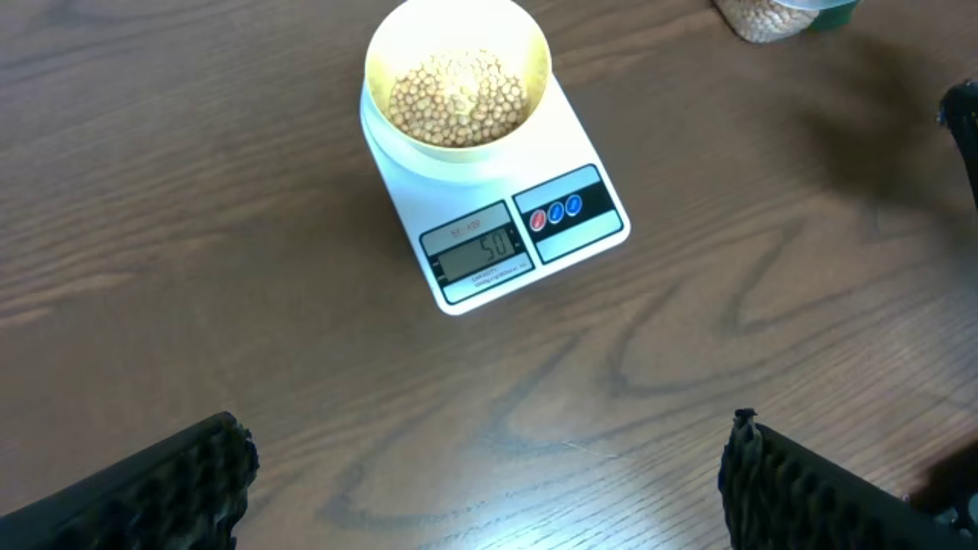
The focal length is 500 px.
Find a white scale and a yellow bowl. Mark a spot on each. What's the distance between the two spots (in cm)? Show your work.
White scale: pixel (514, 214), depth ≈ 35.7 cm
Yellow bowl: pixel (430, 28), depth ≈ 34.5 cm
Difference across the image ≈ 14.2 cm
Depth difference = 35.7 - 34.5 = 1.2 cm
Straight-line distance = sqrt(difference across the image^2 + depth difference^2) = sqrt(14.2^2 + 1.2^2) = 14.3 cm
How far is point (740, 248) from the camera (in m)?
0.376
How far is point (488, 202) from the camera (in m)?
0.357
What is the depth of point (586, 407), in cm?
34.5
